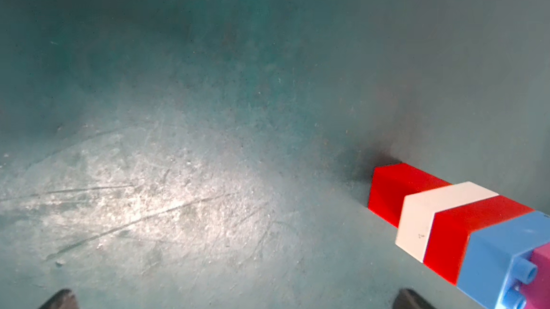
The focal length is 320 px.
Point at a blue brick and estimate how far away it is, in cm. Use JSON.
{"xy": [497, 265], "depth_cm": 15.4}
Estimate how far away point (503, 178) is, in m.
0.308
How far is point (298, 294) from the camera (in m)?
0.228
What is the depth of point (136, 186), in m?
0.158
